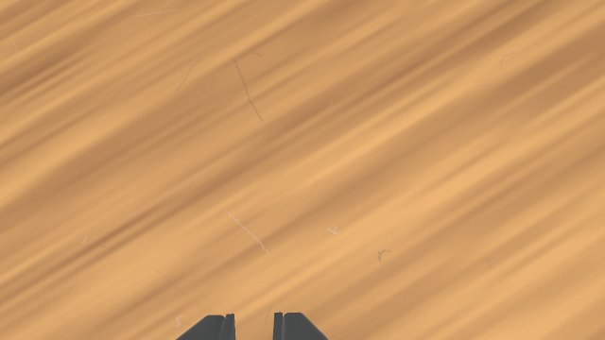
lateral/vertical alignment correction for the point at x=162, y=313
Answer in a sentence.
Depth aside, aligning with the point at x=162, y=313 needs a move of 27 millimetres to the left and 2 millimetres up.
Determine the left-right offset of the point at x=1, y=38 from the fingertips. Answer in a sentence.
The left-right offset of the point at x=1, y=38 with respect to the end effector is 91 millimetres to the left.
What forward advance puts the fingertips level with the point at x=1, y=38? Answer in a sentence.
Depth-wise, along the approach, the point at x=1, y=38 lies in front of the fingers by 55 millimetres.
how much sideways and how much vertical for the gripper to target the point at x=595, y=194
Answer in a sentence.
The horizontal and vertical correction to target the point at x=595, y=194 is 94 millimetres to the right and 36 millimetres up.
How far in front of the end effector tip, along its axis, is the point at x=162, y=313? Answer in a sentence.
Along the tool axis, the point at x=162, y=313 sits beyond the tool tip by 9 millimetres.
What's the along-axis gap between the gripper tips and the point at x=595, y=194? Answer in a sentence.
In the gripper's forward direction, the gap from the tips to the point at x=595, y=194 measures 10 millimetres.
